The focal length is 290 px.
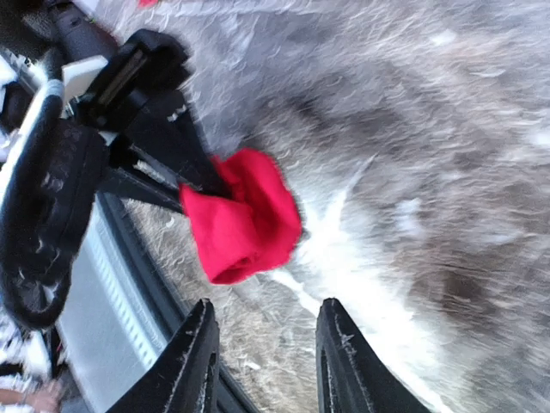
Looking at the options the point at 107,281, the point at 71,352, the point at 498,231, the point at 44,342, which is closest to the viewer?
the point at 498,231

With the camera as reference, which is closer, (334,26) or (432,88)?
(432,88)

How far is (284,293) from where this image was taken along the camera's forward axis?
0.17 m

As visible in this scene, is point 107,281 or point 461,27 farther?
point 107,281

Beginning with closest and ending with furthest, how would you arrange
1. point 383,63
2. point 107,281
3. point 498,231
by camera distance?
point 498,231 < point 383,63 < point 107,281

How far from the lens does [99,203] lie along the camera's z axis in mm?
332

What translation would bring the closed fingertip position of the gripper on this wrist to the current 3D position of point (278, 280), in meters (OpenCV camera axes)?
(0.006, 0.014, 0.095)

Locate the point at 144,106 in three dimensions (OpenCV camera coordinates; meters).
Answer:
(-0.053, -0.044, 0.117)

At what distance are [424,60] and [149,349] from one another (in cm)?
33.5

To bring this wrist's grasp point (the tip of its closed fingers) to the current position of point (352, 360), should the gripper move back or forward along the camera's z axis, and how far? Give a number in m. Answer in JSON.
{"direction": "back", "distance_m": 0.030}

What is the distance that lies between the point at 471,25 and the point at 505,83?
0.04 metres

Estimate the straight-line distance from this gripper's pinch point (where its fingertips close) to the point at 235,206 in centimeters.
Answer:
8.1

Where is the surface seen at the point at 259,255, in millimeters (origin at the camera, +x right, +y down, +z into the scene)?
(-4, 27, 160)

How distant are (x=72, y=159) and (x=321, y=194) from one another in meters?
0.12

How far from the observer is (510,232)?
9.9 centimetres

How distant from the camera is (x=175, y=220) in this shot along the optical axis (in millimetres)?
235

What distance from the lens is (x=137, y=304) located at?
10.81 inches

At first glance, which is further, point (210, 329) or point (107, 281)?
point (107, 281)

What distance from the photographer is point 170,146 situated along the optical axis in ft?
0.44

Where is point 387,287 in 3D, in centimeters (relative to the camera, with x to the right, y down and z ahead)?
(6.0, 4.0, 13.6)

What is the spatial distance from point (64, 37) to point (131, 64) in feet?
0.15

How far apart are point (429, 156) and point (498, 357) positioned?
10.5cm

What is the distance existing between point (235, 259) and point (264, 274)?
43 millimetres

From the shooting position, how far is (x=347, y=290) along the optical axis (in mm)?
148

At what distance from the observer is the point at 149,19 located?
0.28m

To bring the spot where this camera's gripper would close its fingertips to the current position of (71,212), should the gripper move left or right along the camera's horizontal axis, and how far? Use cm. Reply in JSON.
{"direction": "left", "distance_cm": 5.1}

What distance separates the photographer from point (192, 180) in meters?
0.15
